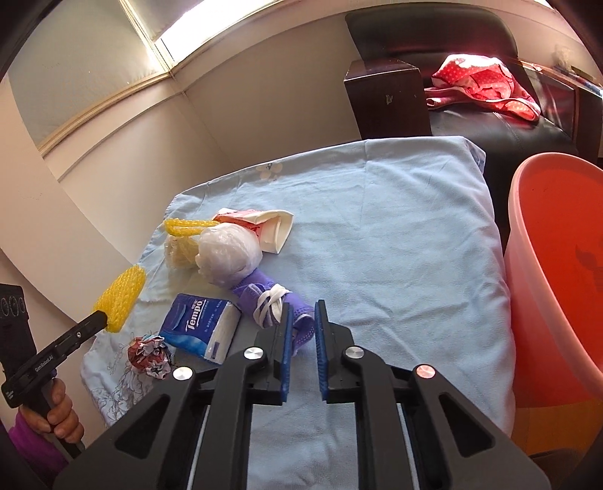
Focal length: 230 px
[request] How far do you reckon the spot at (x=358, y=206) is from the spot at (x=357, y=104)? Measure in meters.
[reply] Approximately 0.374 meters
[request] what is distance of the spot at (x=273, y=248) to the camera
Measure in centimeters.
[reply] Approximately 22.7 centimeters
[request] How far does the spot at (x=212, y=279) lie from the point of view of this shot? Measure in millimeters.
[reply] Approximately 197 millimeters
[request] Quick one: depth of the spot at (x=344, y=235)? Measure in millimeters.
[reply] Approximately 209 millimeters
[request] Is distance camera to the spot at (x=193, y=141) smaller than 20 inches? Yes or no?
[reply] No
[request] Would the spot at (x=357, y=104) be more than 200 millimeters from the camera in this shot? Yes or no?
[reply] Yes
